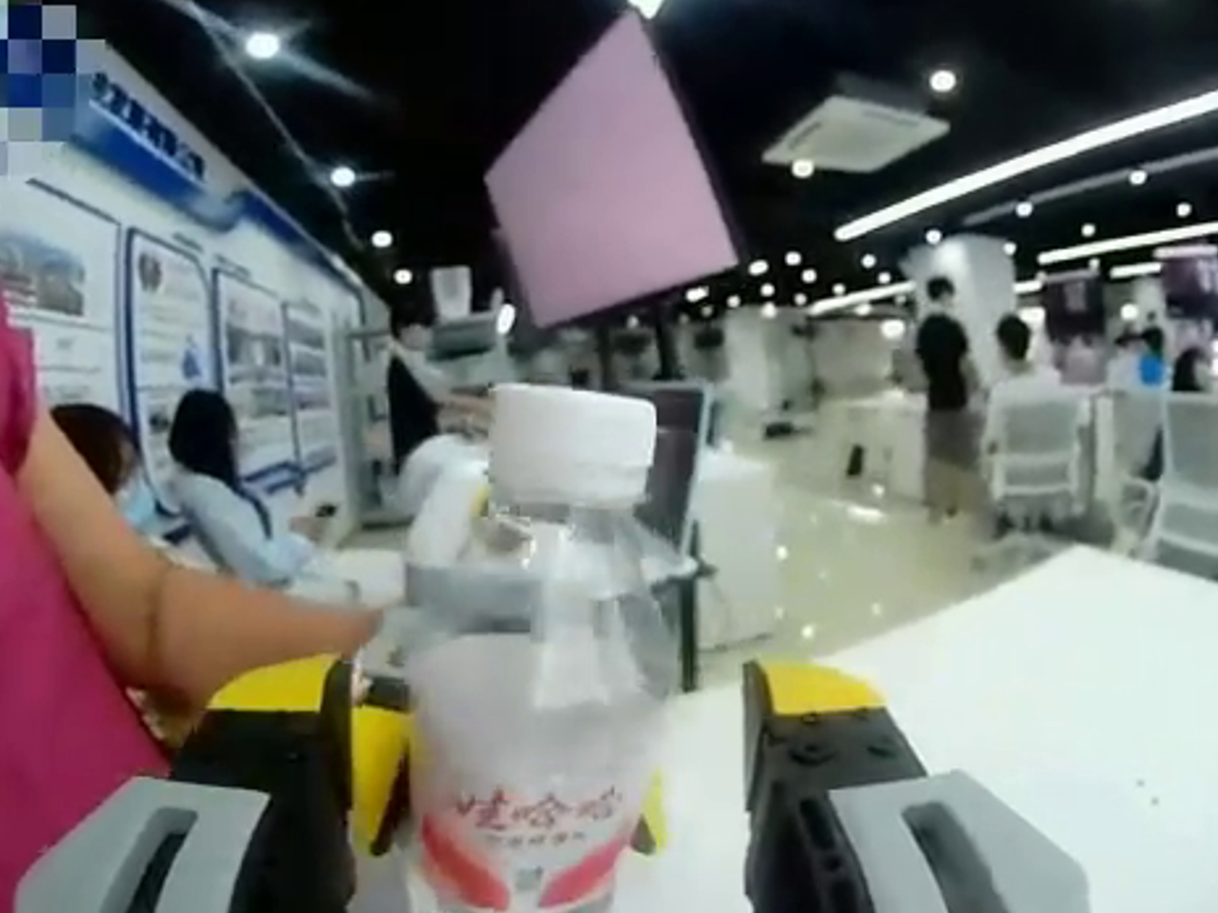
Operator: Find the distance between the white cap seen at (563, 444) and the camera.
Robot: 10.0 cm
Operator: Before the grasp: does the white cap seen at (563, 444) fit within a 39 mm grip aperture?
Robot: Yes
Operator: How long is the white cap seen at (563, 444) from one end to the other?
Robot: 3.0 cm
